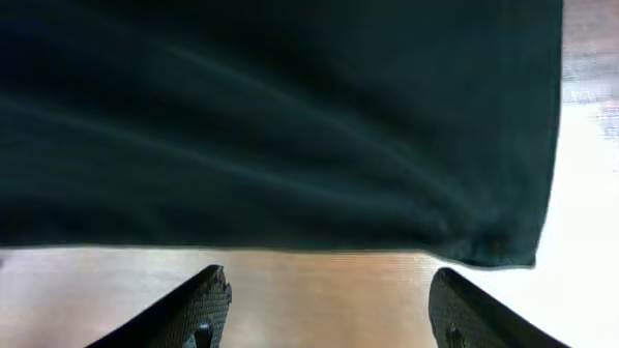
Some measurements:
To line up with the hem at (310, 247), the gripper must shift left.
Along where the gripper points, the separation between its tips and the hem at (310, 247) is 8.4 centimeters.
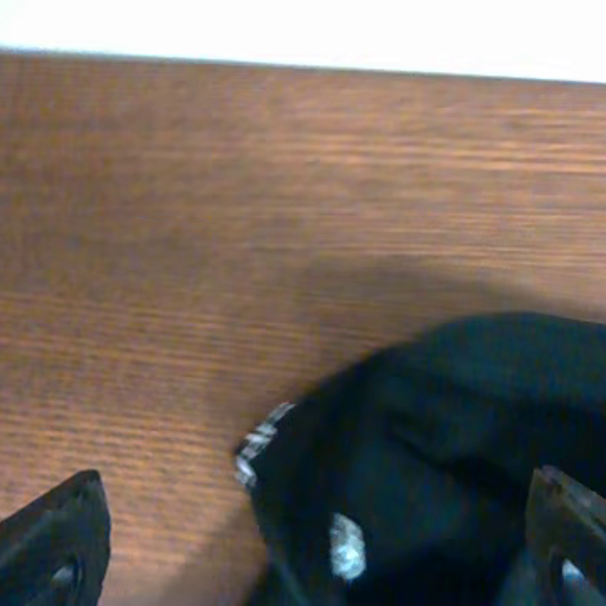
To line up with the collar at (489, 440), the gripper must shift right.
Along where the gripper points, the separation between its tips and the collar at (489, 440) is 4.4 centimeters.
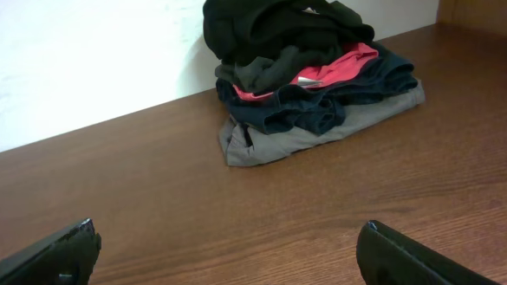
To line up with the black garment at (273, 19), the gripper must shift right.
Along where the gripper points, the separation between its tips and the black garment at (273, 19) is 33.5 centimeters.
